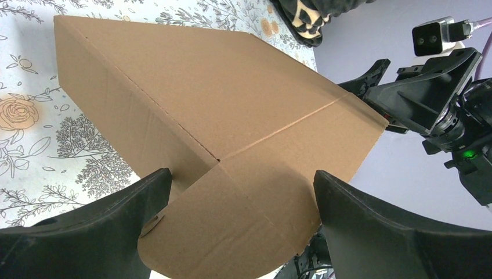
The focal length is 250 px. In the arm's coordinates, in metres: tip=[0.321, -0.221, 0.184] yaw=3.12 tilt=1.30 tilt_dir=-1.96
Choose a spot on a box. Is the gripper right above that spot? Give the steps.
Box: pixel (221, 98)
Going straight down, the gripper lands at: (243, 173)
Gap right in the picture ≈ 0.004 m
Gap up in the picture ≈ 0.056 m
Picture right, in the arm's axes = (cos(yaw), sin(yaw)) = (cos(3.12), sin(3.12)) = (-1.000, 0.022)
Picture up, in the arm's axes = (-sin(yaw), cos(yaw)) = (-0.022, -1.000)
Move = gap right × picture right + gap up × picture up = 0.004 × (-1.000, 0.022) + 0.056 × (-0.022, -1.000) = (-0.005, -0.056) m
Goal = tip + move = (0.321, -0.221) + (-0.005, -0.056) = (0.316, -0.277) m
Distance to move = √((-0.005)² + (-0.056)²) = 0.056 m
Lined up (within 0.02 m)? 0.056 ≥ 0.02, so no
